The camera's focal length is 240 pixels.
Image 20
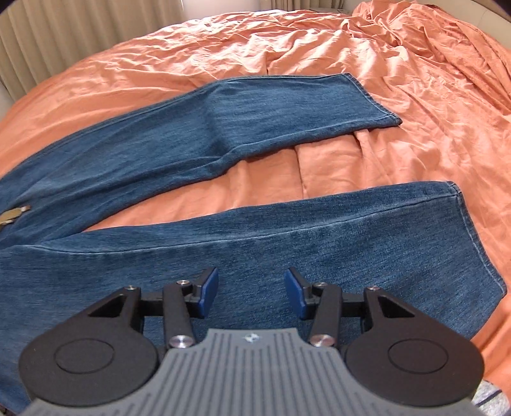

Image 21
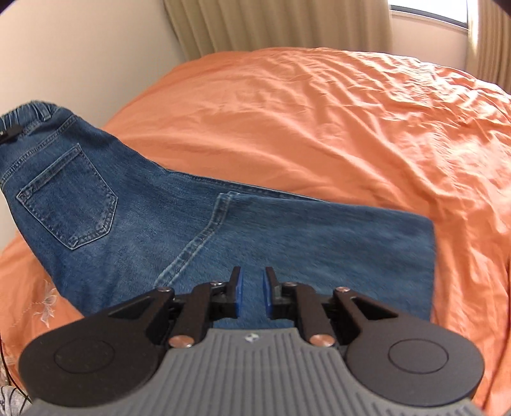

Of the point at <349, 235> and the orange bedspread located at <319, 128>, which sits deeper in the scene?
The orange bedspread located at <319, 128>

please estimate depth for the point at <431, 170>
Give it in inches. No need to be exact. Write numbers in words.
Eleven inches

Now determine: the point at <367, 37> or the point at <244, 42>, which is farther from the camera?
The point at <244, 42>

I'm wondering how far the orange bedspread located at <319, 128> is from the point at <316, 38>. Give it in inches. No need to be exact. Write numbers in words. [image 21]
Forty-three inches

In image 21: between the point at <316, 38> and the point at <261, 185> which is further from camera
The point at <316, 38>

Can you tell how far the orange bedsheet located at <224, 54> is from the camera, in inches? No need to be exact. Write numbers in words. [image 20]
Eighteen inches

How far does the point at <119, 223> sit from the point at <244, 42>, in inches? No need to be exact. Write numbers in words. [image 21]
Fifty-five inches

